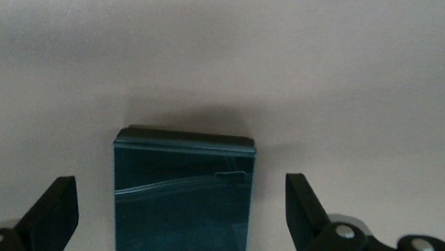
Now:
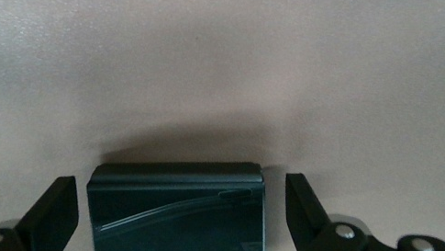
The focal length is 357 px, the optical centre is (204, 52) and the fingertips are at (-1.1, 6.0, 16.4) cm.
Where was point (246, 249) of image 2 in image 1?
[236, 231]
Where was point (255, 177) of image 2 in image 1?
[249, 149]
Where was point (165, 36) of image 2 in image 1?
[185, 25]
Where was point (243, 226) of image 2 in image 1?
[235, 207]
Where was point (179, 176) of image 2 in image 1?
[189, 142]
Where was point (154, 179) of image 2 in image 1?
[168, 145]
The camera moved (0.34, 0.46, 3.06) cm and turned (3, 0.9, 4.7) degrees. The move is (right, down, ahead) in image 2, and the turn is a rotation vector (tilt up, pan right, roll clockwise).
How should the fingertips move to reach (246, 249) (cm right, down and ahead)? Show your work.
In image 1: (236, 231)
Lens distortion: small
Without the rotation = (236, 231) rotated by (-3, -0.9, -4.7) degrees = (247, 252)
Disparity in y = 252 - 249 = 3 px, too small to triangulate
Estimated depth ~ 14.7 cm
Right of the camera = (x - centre x) * depth / focal length = (246 - 204) * 14.7 / 357 = 1.7 cm
Down from the camera = (y - centre y) * depth / focal length = (249 - 52) * 14.7 / 357 = 8.1 cm
From the fingertips = (right, down, depth) - fingertips = (1.7, 8.1, 14.7) - (-1.1, 6.0, 16.4) = (2.8, 2.1, -1.7) cm
Would the fingertips close on that exact spot? no
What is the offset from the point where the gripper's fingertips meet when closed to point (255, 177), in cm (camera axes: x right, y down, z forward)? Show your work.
In image 1: (249, 149)
Lens distortion: small
Without the rotation = (249, 149) rotated by (-3, -0.9, -4.7) degrees = (253, 165)
Disparity in y = 165 - 177 = -12 px
Pixels from centre = 165 - 52 = 113 px
Depth = (focal length * move down - pixels from centre * move ahead) / disparity = (357 * 0.46 - 113 * 3.06) / (-12) = (164.22 - 345.78) / (-12) = -181.56 / (-12) = 15.1 cm
Right of the camera = (x - centre x) * depth / focal length = (255 - 204) * 15.1 / 357 = 2.2 cm
Down from the camera = (y - centre y) * depth / focal length = (177 - 52) * 15.1 / 357 = 5.3 cm
From the fingertips = (right, down, depth) - fingertips = (2.2, 5.3, 15.1) - (-1.1, 6.0, 16.4) = (3.3, -0.7, -1.3) cm
Would the fingertips close on that exact spot? maybe
